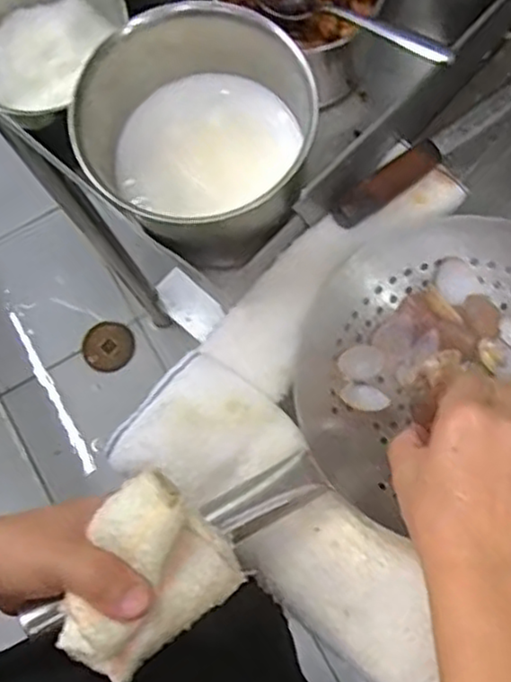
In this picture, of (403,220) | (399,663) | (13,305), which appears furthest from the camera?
(13,305)

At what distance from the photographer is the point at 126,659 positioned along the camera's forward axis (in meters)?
0.374

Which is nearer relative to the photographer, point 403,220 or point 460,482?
point 460,482

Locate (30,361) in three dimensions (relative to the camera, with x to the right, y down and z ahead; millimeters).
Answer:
(-427, 42, 1368)

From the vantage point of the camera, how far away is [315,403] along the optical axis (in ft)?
1.661

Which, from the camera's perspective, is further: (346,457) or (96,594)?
(346,457)

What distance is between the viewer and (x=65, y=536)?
0.394 metres

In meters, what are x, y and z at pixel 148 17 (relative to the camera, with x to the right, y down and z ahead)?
(-0.070, -0.214, 0.480)

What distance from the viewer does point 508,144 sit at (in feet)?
1.940

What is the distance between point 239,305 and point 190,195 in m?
0.093

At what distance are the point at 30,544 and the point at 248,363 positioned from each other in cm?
19.2

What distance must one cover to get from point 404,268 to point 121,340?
922 mm

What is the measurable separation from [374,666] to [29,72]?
50.2 cm

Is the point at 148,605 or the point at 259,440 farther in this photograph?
the point at 259,440

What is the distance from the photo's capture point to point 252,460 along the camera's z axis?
49.5 centimetres

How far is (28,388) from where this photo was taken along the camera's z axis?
1359mm

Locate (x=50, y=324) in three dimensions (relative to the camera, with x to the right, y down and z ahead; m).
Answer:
(-0.405, -0.029, 1.430)

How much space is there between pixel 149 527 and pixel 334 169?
271mm

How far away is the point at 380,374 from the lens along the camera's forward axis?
1.711 feet

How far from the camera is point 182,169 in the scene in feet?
1.743

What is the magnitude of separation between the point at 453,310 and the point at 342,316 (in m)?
0.083

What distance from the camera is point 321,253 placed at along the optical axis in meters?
0.521

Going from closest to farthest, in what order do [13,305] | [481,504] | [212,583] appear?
[481,504] → [212,583] → [13,305]
